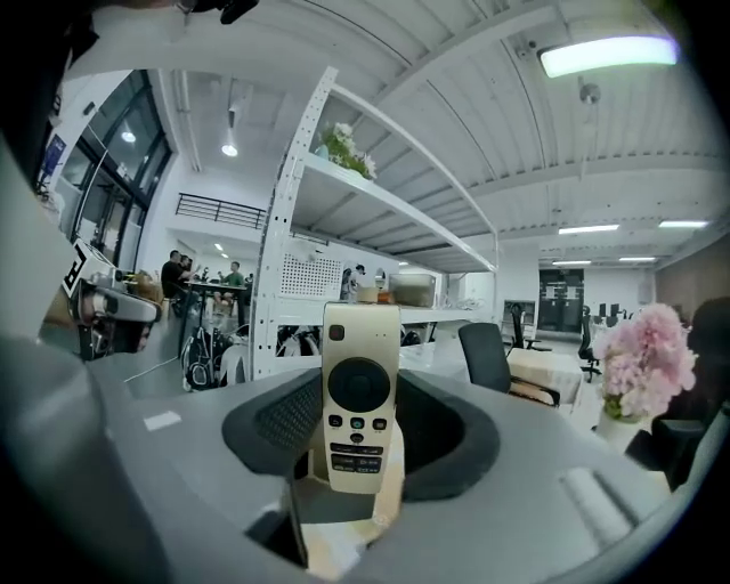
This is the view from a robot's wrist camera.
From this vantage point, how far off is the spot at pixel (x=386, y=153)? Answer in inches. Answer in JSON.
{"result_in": 32.5}
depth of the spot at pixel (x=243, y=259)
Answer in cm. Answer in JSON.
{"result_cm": 562.7}
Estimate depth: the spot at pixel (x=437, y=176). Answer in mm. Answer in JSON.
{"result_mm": 941}
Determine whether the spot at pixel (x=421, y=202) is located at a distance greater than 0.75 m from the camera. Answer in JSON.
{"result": true}
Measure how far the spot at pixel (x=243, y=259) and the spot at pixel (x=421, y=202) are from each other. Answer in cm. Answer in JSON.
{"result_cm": 647.1}
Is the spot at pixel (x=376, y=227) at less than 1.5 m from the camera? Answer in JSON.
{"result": true}
